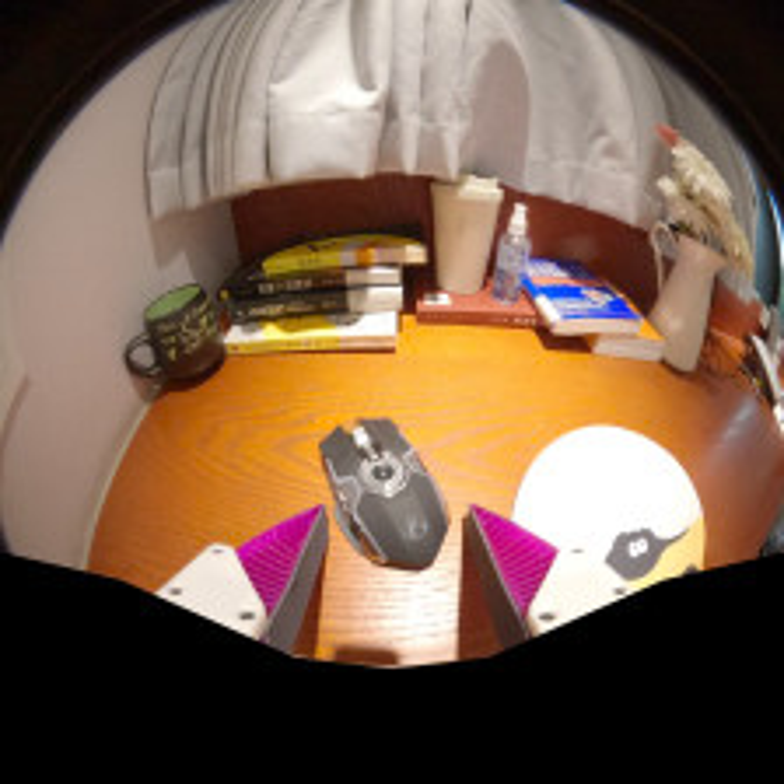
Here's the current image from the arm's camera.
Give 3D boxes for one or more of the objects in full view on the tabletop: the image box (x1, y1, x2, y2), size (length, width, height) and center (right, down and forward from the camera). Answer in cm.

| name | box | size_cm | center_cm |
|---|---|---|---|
| black computer mouse | [318, 420, 448, 570] | [11.3, 6.3, 3.8] | [-0.9, 6.8, 19.8] |

